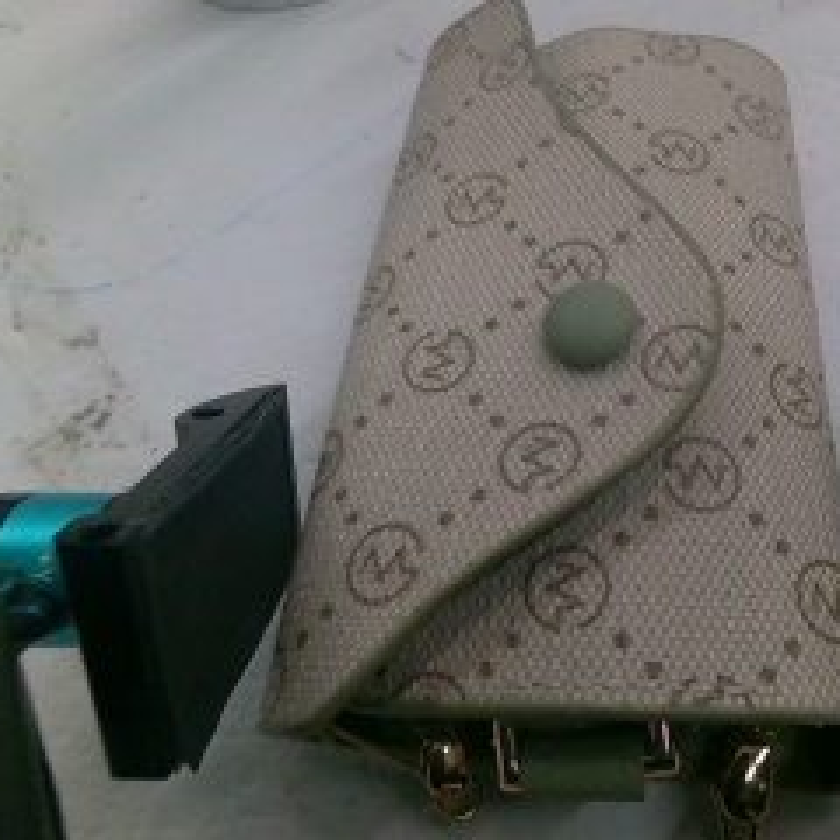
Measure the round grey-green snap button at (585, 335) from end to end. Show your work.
Physical span ≈ 1.0 cm
Edges: (571, 364), (610, 286)
Apparent span = √((610 - 571)² + (364 - 286)²) = 87 px
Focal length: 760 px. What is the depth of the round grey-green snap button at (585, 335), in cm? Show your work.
Depth = focal length · physical span / apparent span = 760 · 1.0 / 87 = 8.7 cm
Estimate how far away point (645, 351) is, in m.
0.083
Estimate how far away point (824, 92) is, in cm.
14.4
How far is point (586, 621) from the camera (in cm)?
7.5
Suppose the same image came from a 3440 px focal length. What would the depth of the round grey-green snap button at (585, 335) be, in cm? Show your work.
Depth = focal length · physical span / apparent span = 3440 · 1.0 / 87 = 39.5 cm
